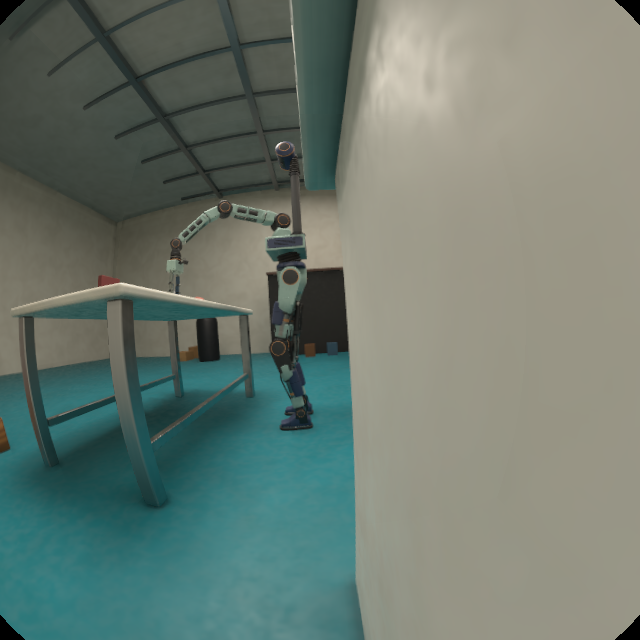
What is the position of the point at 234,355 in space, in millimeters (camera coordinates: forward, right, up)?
(5575, -1896, -787)

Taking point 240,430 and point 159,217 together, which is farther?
point 159,217

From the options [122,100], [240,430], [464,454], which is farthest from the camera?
[122,100]

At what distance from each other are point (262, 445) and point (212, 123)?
4.64m

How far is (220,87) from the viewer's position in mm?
2487

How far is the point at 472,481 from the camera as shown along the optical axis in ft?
0.20

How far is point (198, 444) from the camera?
1.16 metres

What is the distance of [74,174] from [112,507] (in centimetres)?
629.4

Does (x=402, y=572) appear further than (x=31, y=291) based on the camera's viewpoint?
No

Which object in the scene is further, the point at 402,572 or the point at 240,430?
the point at 240,430

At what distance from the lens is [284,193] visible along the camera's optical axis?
19.437ft

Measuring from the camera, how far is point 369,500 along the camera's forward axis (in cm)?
24.2

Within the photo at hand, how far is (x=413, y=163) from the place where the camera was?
0.09m

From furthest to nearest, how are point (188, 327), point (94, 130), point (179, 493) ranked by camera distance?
point (188, 327)
point (94, 130)
point (179, 493)

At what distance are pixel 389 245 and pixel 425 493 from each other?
0.13 meters

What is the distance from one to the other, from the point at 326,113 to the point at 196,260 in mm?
6530

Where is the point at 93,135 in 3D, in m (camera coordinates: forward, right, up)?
(2.437, -3.840, 3.128)

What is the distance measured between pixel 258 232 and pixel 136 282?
3659 millimetres

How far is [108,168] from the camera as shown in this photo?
3.46 meters

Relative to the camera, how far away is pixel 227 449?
1.12 metres

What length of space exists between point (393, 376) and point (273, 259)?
4.997ft

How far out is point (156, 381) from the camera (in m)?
1.75

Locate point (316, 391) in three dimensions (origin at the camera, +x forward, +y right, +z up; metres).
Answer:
(2.214, -0.030, -0.619)
